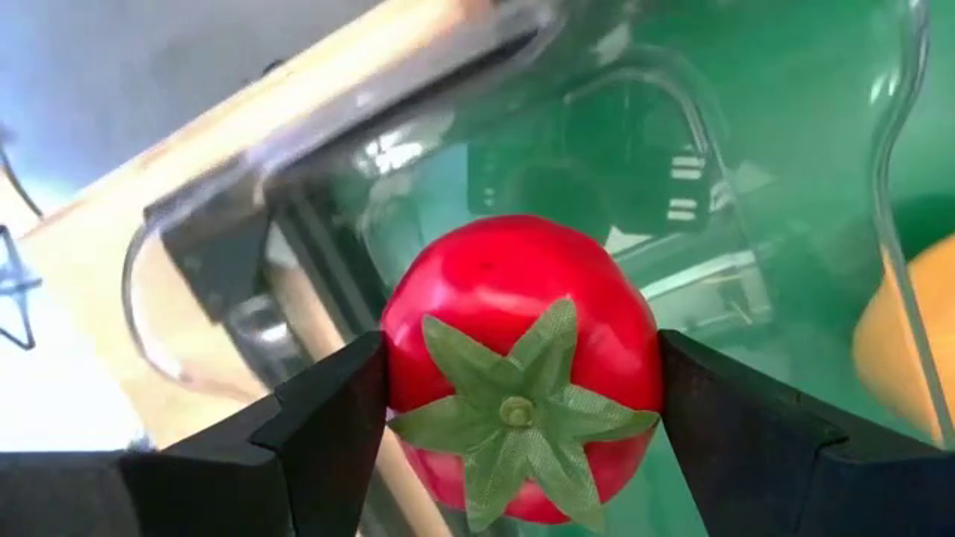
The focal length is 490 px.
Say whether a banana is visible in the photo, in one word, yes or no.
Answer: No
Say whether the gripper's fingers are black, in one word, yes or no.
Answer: Yes
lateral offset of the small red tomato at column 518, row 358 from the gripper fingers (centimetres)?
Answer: Just about 0.4 cm to the left.
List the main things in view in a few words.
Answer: Toy tomato, black gripper fingers, clear plastic container, green surface, orange object
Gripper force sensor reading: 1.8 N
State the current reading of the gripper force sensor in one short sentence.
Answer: The gripper force sensor reads 1.8 N.
